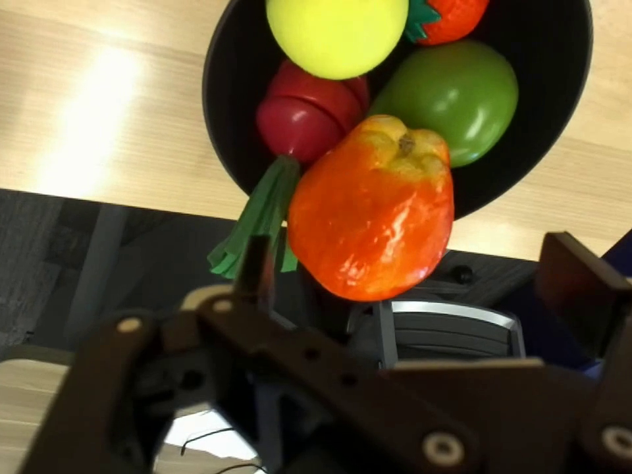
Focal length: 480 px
[request] Estimate how far from the lens the point at (x=306, y=308) is.
[reply] 147.9 cm
[request] How far is the point at (x=418, y=264) away from the point at (x=173, y=260)?
[reply] 127.6 cm
[request] How far does the camera sit from the point at (x=242, y=29)?
[reply] 20.4 cm
[request] The point at (x=110, y=293) vs the point at (x=418, y=264), which is nearer the lens?
[reply] The point at (x=418, y=264)
[request] Depth-wise, which is further back, the point at (x=173, y=260) or the point at (x=351, y=378)?
[reply] The point at (x=173, y=260)
[request] what is distance of the point at (x=101, y=145) to the camera
[reply] 30.3 cm
